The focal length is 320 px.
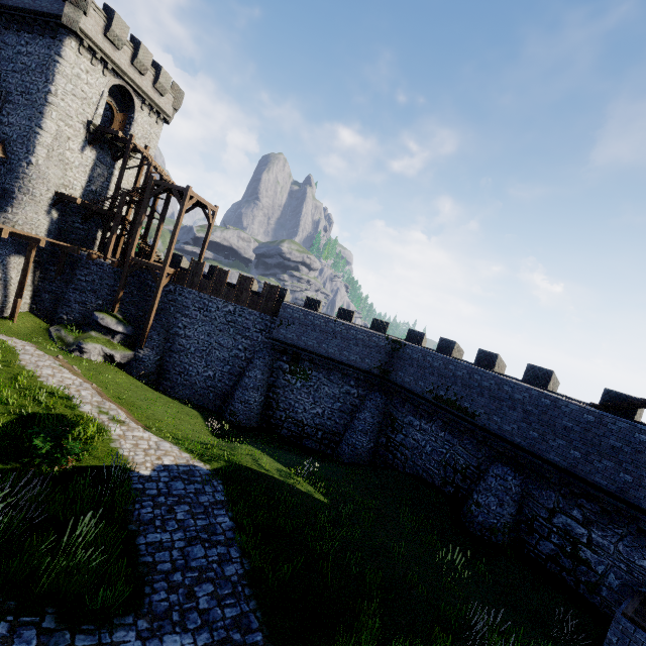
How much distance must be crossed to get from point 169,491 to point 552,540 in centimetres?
1469

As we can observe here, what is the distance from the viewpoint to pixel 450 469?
16734 millimetres

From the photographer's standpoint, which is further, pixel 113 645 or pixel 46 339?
pixel 46 339

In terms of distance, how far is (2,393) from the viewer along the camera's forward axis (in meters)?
11.9

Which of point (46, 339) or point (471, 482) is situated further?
point (46, 339)

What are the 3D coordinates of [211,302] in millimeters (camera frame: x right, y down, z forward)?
(-8174, -1516, 23672)

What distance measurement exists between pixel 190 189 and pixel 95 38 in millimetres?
12647

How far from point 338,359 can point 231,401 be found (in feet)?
26.0

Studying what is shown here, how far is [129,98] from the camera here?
27594 mm

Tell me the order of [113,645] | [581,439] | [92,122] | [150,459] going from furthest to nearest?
1. [92,122]
2. [581,439]
3. [150,459]
4. [113,645]

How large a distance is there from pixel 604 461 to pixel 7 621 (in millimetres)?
16780

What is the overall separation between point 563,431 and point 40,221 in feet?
110

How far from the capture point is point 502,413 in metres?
14.9

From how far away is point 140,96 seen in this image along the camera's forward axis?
1101 inches

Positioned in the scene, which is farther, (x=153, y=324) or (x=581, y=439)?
(x=153, y=324)

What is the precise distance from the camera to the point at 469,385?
1644cm

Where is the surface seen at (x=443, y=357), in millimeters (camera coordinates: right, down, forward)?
(6699, 1934, 17938)

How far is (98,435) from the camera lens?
11.9 meters

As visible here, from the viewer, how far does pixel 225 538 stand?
9.12m

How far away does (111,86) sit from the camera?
87.7ft

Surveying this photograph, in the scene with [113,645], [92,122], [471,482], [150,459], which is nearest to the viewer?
[113,645]

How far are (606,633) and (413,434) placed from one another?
9.94 metres

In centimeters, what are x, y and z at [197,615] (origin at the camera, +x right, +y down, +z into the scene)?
(-268, 623, 688)
